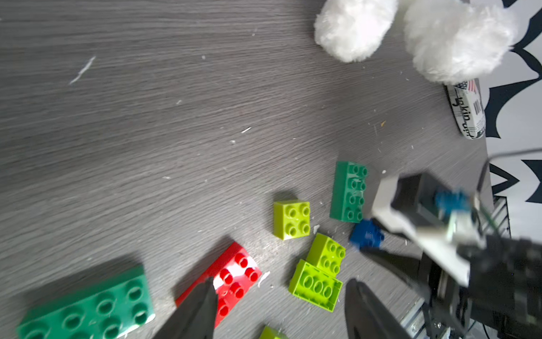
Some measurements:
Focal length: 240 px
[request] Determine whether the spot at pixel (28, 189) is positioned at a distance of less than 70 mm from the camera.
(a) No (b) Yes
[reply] a
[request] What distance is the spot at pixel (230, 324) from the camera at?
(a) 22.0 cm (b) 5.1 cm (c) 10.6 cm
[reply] a
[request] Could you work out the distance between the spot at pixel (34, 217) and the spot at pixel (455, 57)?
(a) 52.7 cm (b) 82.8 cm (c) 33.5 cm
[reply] c
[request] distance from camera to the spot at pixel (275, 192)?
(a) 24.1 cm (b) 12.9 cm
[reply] a
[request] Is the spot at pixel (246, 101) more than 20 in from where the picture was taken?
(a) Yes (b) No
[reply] b
